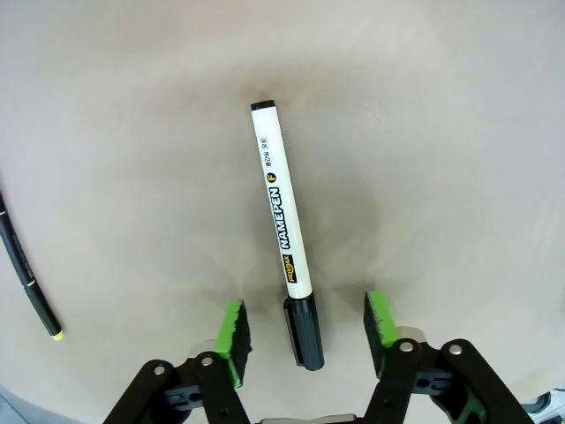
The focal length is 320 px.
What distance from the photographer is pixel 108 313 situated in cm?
17.3

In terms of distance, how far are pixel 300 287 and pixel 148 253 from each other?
0.079 metres

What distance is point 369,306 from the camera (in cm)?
13.4

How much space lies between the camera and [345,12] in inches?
4.28

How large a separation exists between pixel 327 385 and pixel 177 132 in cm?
16.8

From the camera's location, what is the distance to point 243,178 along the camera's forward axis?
0.449ft

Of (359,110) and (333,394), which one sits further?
(333,394)

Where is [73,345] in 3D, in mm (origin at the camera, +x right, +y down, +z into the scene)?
(-157, 98, 191)

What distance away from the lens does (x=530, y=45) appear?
4.03 inches

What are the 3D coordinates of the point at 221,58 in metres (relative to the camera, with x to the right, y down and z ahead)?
(-0.025, -0.065, 0.119)

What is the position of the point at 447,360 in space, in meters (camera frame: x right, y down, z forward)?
(0.054, 0.047, 0.087)

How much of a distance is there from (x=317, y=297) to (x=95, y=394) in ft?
0.717

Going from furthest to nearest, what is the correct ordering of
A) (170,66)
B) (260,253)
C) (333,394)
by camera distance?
1. (333,394)
2. (260,253)
3. (170,66)

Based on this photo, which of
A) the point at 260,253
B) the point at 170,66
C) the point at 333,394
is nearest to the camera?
the point at 170,66

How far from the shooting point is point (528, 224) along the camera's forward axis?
5.27 inches

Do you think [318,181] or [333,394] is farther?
[333,394]

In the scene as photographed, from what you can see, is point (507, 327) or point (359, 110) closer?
point (359, 110)

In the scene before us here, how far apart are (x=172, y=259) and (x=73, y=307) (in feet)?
0.310

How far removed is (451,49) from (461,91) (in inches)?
0.75

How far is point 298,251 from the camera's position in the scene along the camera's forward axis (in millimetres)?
139

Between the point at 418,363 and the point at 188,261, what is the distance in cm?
11.4

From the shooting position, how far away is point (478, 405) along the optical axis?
0.225ft

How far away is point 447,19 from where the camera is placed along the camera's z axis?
0.344 ft
